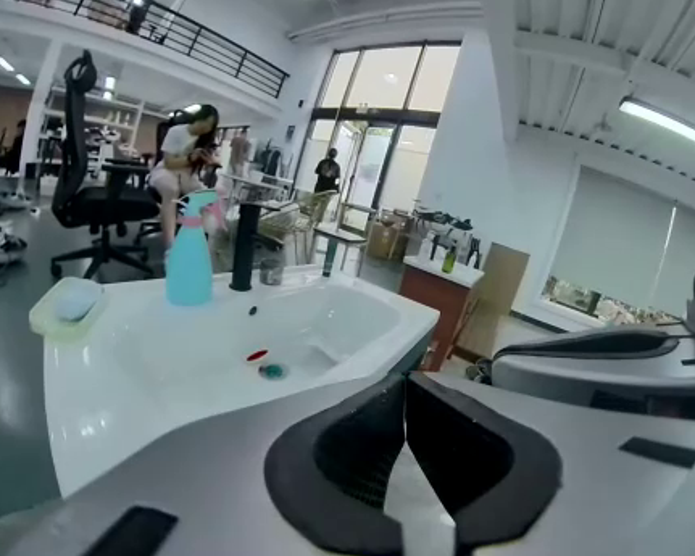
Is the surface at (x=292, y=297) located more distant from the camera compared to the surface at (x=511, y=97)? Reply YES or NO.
NO
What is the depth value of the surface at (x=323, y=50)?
Approx. 4.40 m
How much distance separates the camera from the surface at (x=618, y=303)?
Approx. 2.28 m
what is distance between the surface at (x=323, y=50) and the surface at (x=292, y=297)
Approx. 6.54 m
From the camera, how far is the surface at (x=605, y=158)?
Approx. 2.00 m
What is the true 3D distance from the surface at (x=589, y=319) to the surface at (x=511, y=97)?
Approx. 3.37 m
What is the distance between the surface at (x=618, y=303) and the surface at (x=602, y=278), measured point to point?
Approx. 0.52 m
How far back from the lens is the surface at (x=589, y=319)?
Approx. 2.53 m
